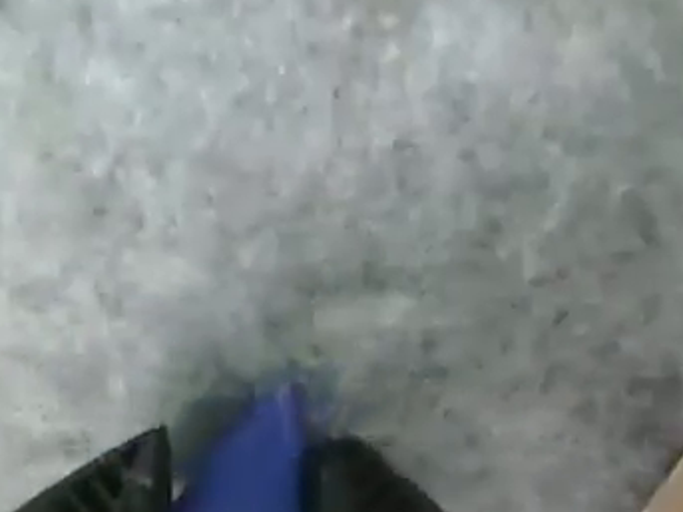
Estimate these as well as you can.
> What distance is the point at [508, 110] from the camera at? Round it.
11 centimetres.
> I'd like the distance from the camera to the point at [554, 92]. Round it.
11 centimetres.
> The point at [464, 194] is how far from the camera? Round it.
11 centimetres.
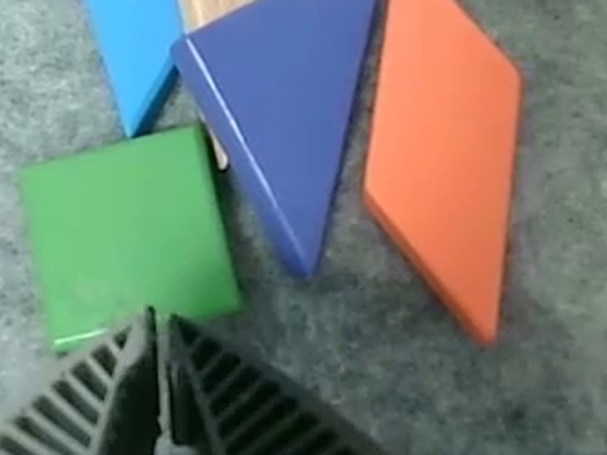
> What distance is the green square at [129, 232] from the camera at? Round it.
14 centimetres.
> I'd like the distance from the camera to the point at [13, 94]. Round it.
16 centimetres.
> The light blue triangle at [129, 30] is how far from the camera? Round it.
16 centimetres.
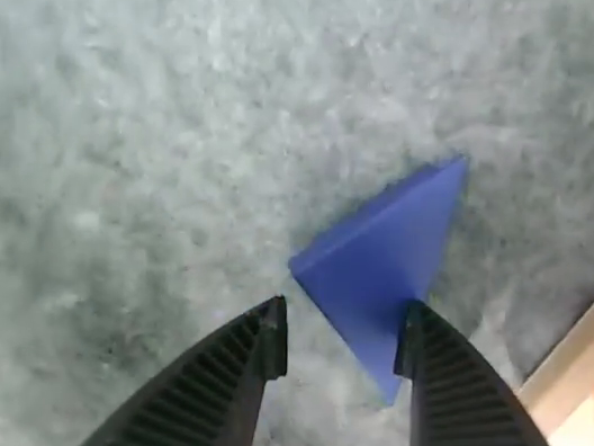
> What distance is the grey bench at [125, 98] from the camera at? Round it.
12 centimetres.
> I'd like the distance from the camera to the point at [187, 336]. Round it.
14 centimetres.
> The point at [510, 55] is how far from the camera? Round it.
11 centimetres.
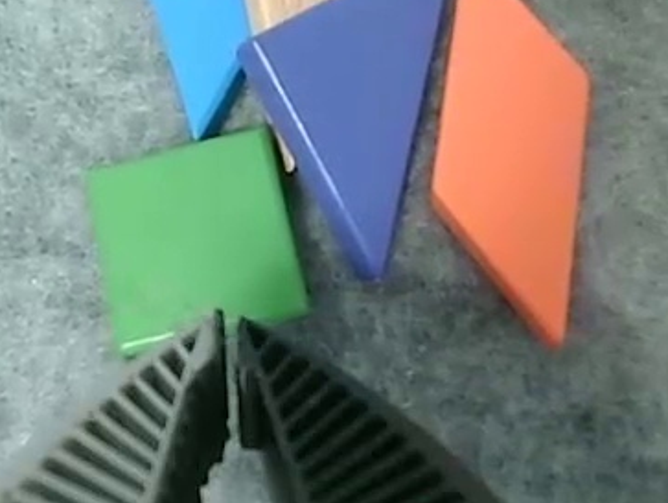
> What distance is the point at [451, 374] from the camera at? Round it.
15 centimetres.
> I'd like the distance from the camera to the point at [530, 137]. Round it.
15 centimetres.
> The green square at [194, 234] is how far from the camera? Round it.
14 centimetres.
